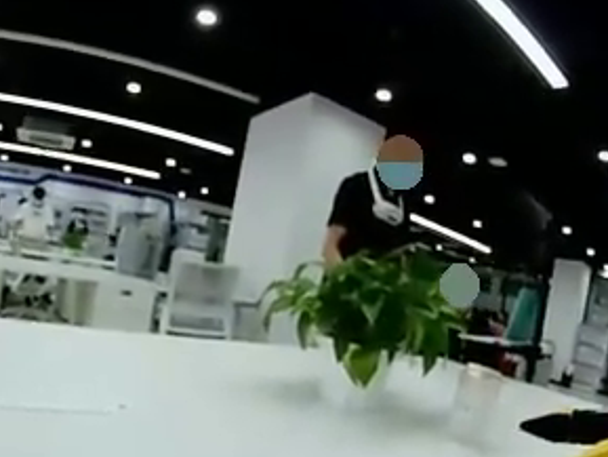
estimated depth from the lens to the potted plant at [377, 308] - 74 centimetres
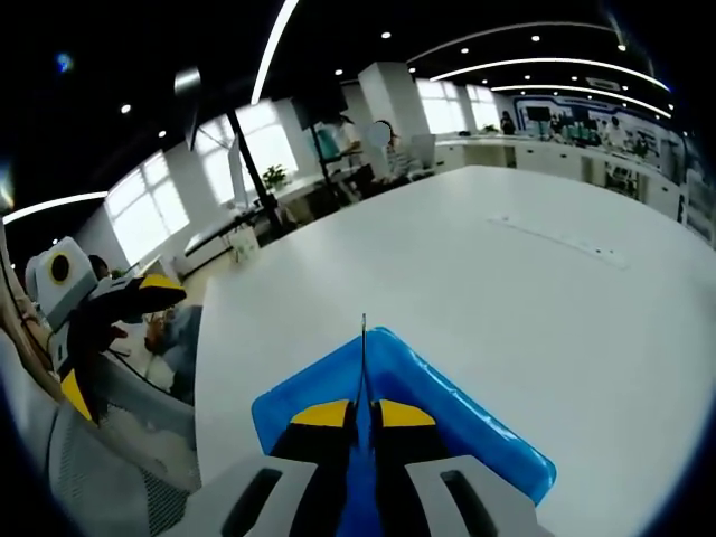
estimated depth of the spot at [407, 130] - 321 centimetres
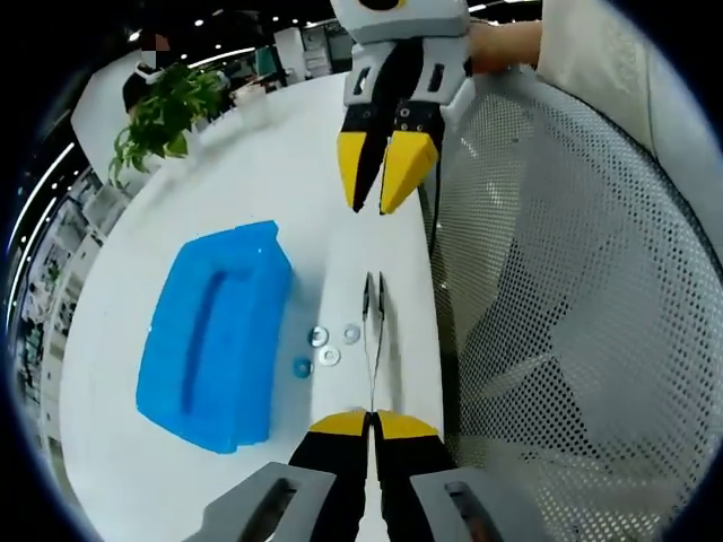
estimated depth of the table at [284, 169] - 32 centimetres
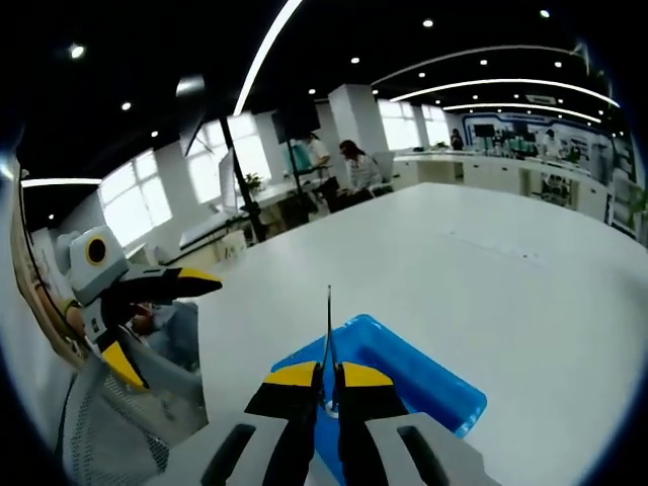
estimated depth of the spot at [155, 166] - 279 centimetres
